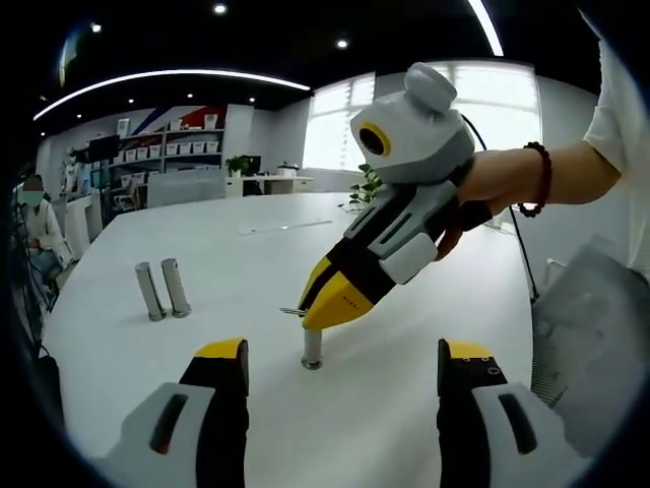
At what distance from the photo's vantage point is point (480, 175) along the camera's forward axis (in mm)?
129

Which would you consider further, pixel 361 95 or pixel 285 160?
pixel 285 160

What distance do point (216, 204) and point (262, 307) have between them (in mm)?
740

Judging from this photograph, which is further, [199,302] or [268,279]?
[268,279]

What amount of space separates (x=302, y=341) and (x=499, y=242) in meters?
0.881

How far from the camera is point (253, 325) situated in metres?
0.204

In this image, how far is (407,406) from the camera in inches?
5.16

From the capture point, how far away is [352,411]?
0.127m

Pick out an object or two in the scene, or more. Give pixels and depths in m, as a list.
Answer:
- chair (188, 188): 0.829 m
- broad white table (234, 255): 0.359 m
- power strip (273, 226): 0.552 m

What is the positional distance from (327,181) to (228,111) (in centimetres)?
341.1

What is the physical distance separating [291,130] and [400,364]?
5.316 metres

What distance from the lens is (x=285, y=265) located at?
348mm

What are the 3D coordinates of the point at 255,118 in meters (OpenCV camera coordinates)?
(-2.225, -3.424, 4.619)

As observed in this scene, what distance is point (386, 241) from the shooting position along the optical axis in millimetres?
137

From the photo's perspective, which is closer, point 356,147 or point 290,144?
point 356,147

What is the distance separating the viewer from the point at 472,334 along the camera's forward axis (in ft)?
0.703

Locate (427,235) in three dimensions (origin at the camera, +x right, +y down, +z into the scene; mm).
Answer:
(55, -8, 127)

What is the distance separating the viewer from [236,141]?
14.639 feet
